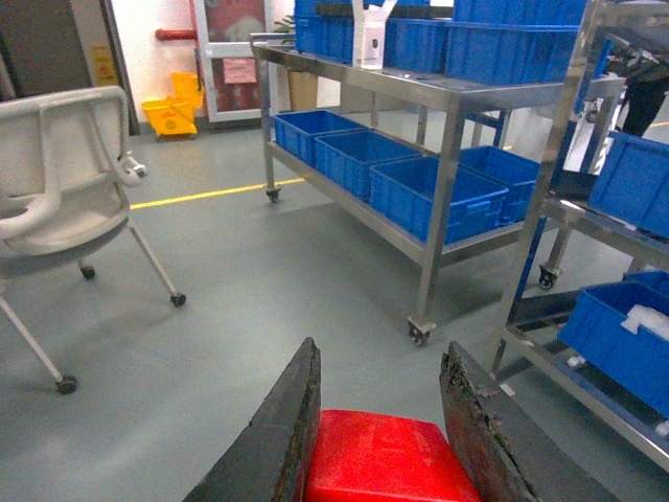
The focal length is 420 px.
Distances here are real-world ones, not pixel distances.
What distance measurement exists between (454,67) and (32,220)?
4.541 feet

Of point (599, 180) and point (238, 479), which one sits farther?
point (599, 180)

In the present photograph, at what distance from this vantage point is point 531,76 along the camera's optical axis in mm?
1270

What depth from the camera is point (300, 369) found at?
84 mm

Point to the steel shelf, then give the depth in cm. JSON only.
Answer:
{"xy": [450, 188], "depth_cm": 124.0}

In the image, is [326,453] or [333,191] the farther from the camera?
[333,191]

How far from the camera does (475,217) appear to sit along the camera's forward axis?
4.683 ft

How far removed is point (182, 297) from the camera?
173.6 centimetres

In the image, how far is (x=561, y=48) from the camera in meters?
1.279

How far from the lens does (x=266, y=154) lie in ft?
8.140

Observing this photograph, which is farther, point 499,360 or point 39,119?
point 499,360

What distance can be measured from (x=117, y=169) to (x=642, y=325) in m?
1.518

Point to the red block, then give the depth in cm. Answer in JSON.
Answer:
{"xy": [387, 461], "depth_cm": 7.9}

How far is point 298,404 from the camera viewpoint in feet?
0.246

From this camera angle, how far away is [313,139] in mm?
1996

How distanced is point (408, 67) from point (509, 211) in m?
0.674

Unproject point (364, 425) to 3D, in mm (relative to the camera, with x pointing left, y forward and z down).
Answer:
(-5, 91, 35)

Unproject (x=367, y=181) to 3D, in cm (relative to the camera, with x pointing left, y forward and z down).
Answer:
(-11.1, 170.0, -32.8)

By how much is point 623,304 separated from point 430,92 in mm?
865
